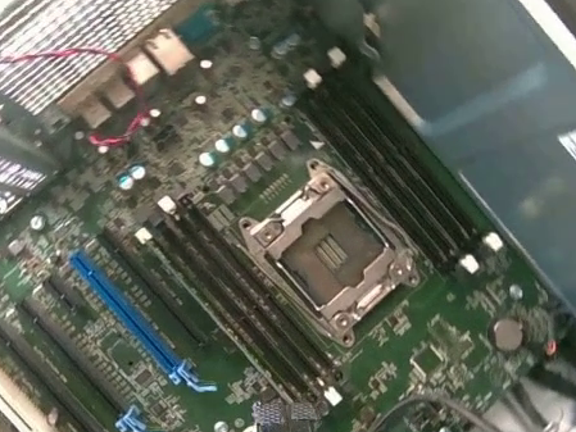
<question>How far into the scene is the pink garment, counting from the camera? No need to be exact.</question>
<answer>I can't see the pink garment here.</answer>
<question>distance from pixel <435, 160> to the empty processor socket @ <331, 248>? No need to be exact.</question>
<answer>approx. 0.09 meters</answer>
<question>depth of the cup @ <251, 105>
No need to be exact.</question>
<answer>I can't spot any cup.</answer>
